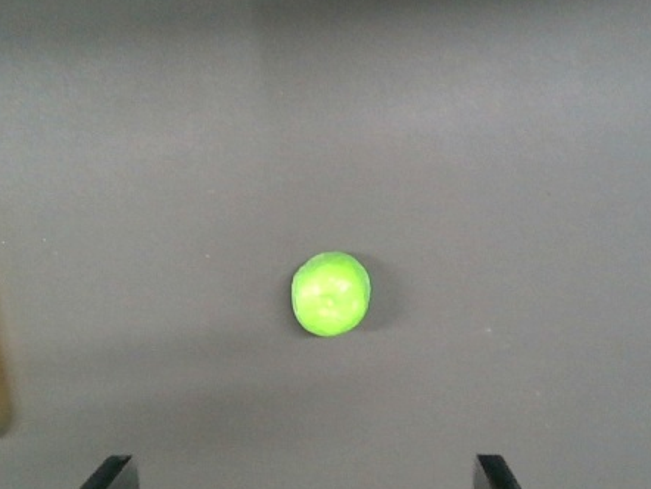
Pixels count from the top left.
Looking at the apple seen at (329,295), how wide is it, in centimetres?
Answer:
7.1 cm
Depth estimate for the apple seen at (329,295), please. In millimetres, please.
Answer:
496 mm
